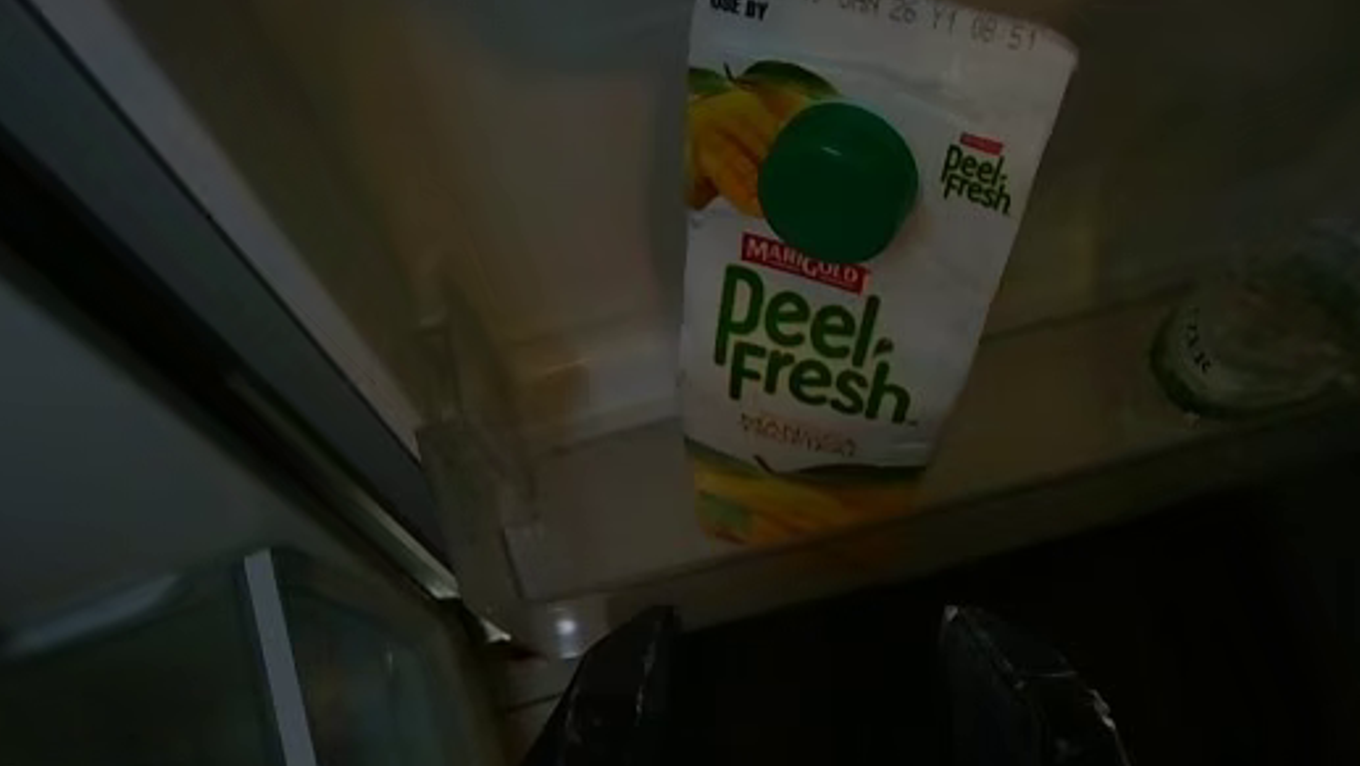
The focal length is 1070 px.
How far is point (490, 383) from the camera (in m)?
0.341
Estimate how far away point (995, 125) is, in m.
0.172
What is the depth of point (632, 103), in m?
0.280
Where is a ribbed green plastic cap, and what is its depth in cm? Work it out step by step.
Position in the image: (840, 180)
Edges: (805, 250), (874, 114)
Size in pixels = √((874 − 805)² + (250 − 114)²) = 153 px
True size ≈ 2.7 cm
Depth = focal length × true size / size in pixels = 1070 × 2.7 / 153 = 18.9 cm
